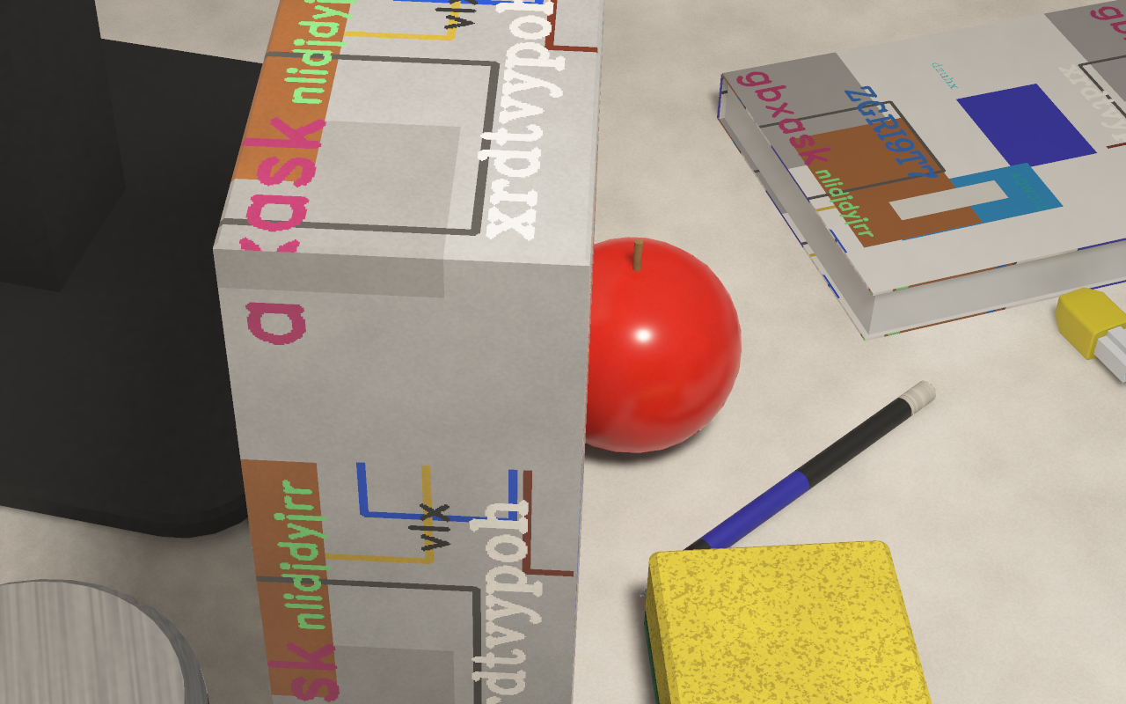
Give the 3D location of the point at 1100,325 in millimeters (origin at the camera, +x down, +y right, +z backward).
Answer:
(-8, 170, -614)

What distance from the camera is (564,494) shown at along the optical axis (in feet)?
1.135

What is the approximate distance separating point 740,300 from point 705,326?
87 mm

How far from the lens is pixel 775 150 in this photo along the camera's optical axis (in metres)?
0.664

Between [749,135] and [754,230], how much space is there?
0.042m

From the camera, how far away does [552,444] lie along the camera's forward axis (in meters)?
0.338

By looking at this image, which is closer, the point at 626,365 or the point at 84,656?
the point at 84,656

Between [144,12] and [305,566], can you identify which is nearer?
[305,566]

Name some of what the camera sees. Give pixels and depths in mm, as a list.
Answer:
- pen (815, 470): 574 mm

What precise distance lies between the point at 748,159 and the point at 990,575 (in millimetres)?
198

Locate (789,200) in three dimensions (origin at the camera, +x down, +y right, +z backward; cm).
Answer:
(-5.2, 7.8, -66.6)

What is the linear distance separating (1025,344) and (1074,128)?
0.096 meters

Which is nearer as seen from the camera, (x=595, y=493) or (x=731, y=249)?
(x=595, y=493)

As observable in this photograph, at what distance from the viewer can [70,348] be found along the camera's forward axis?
1.969ft

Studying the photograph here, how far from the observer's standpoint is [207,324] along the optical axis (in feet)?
1.999

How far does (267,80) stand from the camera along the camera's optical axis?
0.342 meters

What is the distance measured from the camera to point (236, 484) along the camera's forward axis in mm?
560

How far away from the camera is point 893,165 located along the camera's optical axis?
65.9 cm
